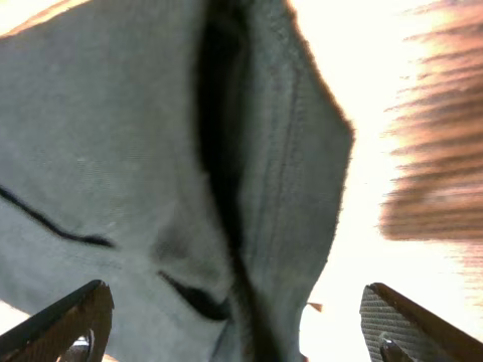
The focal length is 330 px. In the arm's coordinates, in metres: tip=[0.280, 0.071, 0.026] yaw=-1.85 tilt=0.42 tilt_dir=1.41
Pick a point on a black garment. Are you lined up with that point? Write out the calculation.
Black garment: at (139, 137)
Where the gripper would land: (269, 240)
Error right in the picture ≈ -0.047 m
Error up in the picture ≈ 0.034 m
Picture right, in the arm's axes = (cos(yaw), sin(yaw)) = (cos(-1.85), sin(-1.85)) = (-0.276, -0.961)
Picture up, in the arm's axes = (-sin(yaw), cos(yaw)) = (0.961, -0.276)
Move = error right × picture right + error up × picture up = -0.047 × (-0.276, -0.961) + 0.034 × (0.961, -0.276) = (0.046, 0.036) m
Goal = tip + move = (0.280, 0.071) + (0.046, 0.036) = (0.326, 0.107) m
Distance to move = √(0.046² + 0.036²) = 0.058 m
Lined up (within 0.02 m)? 0.058 ≥ 0.02, so no
